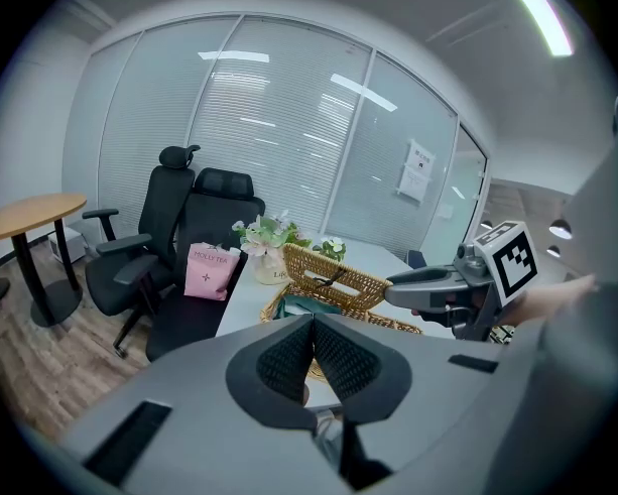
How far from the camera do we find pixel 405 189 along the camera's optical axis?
1115 millimetres

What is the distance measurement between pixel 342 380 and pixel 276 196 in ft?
3.41

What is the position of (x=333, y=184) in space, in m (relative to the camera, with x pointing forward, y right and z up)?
(1.028, 0.173, 0.448)

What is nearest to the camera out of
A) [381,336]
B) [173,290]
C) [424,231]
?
[381,336]

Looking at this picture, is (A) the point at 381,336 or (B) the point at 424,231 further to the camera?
(B) the point at 424,231

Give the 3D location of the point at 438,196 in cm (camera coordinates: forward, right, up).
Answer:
(120.1, 129.3, 50.7)

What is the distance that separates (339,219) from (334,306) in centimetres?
93.7

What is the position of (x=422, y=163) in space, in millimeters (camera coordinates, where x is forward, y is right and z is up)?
(1051, 1013, 739)

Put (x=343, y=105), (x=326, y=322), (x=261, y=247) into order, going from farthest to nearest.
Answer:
(x=343, y=105) → (x=261, y=247) → (x=326, y=322)

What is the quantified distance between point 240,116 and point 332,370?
122.9 centimetres

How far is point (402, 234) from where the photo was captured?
128.2 centimetres

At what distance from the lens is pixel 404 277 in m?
0.20

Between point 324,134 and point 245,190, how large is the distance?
0.65 meters

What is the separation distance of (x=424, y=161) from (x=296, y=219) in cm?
125.9

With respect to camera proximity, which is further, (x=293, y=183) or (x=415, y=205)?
(x=415, y=205)

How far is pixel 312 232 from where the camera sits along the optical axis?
3.650ft

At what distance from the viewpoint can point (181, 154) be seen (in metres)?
0.61

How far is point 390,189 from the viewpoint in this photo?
43.60 inches

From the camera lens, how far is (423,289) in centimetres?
14.7

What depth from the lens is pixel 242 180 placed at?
0.84 m

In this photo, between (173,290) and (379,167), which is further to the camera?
(379,167)

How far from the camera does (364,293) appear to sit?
0.22m

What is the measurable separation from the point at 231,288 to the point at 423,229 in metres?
1.71
